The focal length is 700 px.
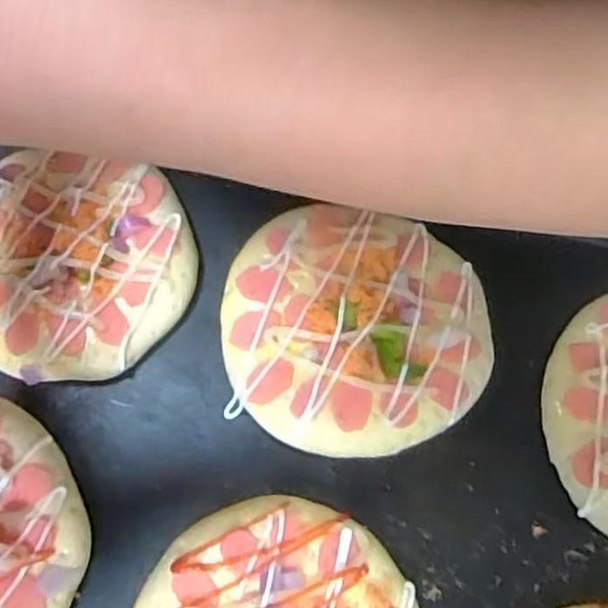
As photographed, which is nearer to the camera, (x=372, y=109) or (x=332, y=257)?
(x=372, y=109)

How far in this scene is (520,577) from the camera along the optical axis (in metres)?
0.368

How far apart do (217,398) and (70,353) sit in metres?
0.087

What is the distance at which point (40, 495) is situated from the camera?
0.367 meters

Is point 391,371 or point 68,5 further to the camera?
point 391,371

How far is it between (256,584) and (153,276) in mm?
182

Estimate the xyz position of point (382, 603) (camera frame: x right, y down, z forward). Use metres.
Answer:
(0.039, 0.149, 0.348)

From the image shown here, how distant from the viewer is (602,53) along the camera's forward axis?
16.6cm

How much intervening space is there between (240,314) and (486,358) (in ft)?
0.469

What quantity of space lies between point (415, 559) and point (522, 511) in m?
0.064

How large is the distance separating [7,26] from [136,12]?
2.8 centimetres

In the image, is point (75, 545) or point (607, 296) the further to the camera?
point (607, 296)

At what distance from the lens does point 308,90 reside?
0.524 ft

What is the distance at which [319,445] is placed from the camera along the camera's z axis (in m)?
0.378

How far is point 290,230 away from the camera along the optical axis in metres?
0.415

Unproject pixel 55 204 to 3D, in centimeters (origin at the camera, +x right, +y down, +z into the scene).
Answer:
(-14.9, -5.9, 42.1)

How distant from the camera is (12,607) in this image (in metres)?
0.348

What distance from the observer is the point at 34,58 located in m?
0.152

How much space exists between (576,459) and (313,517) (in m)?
0.142

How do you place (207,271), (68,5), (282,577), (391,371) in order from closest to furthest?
(68,5) < (282,577) < (391,371) < (207,271)

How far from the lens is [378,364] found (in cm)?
38.9

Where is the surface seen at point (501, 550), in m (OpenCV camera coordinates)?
(0.105, 0.131, 0.374)

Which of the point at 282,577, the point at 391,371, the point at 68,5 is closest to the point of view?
the point at 68,5
